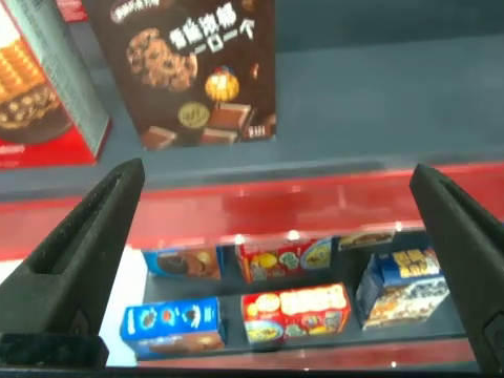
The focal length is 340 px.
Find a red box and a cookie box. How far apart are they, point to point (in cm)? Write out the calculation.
Red box: pixel (297, 313), depth ≈ 43.7 cm
Cookie box: pixel (169, 329), depth ≈ 42.9 cm
Offset across the image ≈ 16.3 cm
Depth offset = 43.7 - 42.9 = 0.8 cm
Straight-line distance = sqrt(offset across the image^2 + depth offset^2) = sqrt(16.3^2 + 0.8^2) = 16.3 cm
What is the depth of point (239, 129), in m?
0.209
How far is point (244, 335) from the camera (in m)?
0.489
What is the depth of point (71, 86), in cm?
18.8
